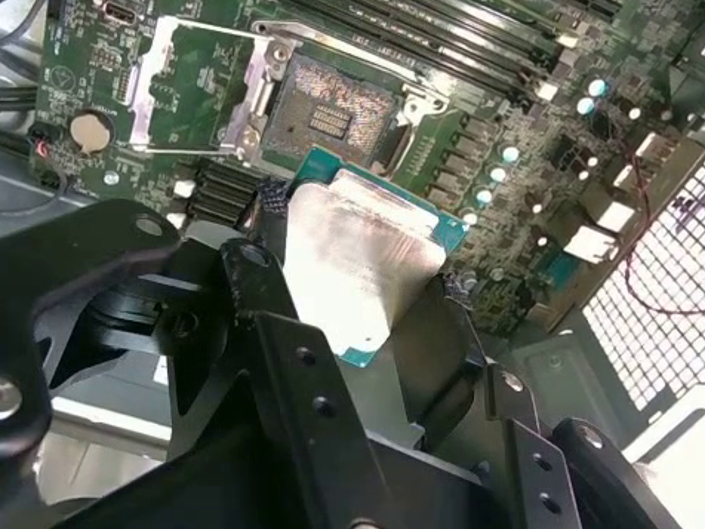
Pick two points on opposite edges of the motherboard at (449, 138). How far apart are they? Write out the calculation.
Physical size ~ 32.0 cm
Endpoints: (34, 138), (677, 138)
Size in the image = 677 - 34 = 643 px
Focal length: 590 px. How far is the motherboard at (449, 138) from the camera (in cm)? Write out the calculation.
Depth = focal length * physical size / size in the image = 590 * 32.0 / 643 = 29.4 cm
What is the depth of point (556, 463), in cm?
9.2
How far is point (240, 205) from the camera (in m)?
0.327
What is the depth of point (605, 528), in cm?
10.0
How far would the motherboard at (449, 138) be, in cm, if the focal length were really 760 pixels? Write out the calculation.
Depth = focal length * physical size / size in the image = 760 * 32.0 / 643 = 37.8 cm
